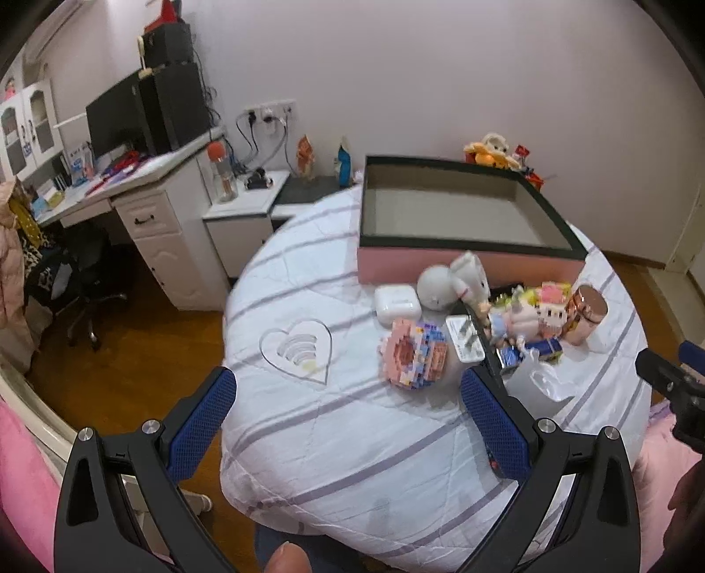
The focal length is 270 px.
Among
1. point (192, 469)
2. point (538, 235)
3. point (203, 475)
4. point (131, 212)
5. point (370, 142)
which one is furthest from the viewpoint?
point (370, 142)

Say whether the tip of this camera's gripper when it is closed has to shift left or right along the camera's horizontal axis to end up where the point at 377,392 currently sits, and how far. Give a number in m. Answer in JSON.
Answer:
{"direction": "right", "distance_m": 0.025}

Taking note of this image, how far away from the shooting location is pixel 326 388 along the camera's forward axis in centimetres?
20.8

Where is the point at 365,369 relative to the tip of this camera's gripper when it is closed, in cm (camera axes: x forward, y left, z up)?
(8.8, -1.7, -3.1)

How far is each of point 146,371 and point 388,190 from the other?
1.288 metres

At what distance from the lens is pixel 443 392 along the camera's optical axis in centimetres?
19.9

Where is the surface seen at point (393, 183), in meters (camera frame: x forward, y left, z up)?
(0.432, -0.081, 0.182)

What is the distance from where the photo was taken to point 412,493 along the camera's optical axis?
146 millimetres

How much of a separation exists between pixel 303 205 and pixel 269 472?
0.997m

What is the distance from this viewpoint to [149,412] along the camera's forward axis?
85.7 cm

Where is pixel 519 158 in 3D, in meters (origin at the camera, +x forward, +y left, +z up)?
(0.986, -0.825, 0.626)

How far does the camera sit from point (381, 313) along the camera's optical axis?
24.8 cm

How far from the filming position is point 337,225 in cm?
36.5

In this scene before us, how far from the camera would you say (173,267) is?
99.4 cm

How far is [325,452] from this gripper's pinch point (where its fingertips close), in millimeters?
94

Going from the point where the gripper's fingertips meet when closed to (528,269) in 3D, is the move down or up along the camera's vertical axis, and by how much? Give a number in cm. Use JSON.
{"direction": "up", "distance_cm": 5.7}

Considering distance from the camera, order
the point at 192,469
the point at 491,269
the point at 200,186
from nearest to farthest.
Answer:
the point at 192,469, the point at 491,269, the point at 200,186

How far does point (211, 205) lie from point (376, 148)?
78.3 cm

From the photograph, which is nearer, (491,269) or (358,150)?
(491,269)

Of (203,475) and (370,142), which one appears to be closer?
(203,475)

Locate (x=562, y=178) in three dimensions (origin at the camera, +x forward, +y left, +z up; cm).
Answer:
(105.9, -120.2, 62.1)

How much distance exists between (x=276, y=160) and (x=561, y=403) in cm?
135.5

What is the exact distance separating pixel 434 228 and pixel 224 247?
1007 mm

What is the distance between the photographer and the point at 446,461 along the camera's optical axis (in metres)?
0.159

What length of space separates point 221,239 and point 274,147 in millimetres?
500

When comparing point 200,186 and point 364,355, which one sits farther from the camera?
point 200,186

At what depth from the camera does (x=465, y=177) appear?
1.341ft
